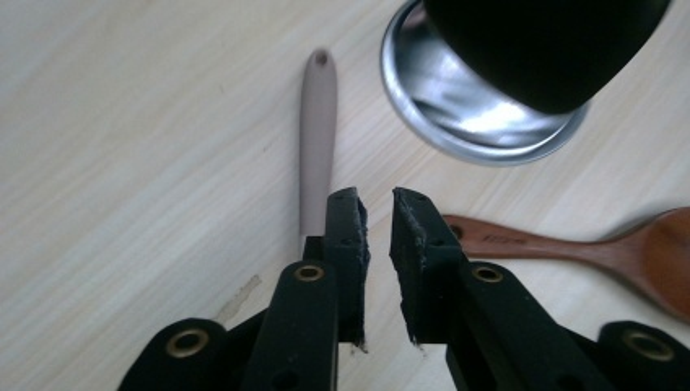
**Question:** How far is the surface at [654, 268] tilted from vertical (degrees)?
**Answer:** approx. 81°

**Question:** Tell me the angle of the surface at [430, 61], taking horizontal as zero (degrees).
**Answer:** approx. 4°

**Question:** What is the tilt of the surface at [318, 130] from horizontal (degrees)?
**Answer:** approx. 10°

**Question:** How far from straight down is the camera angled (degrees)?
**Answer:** approx. 14°

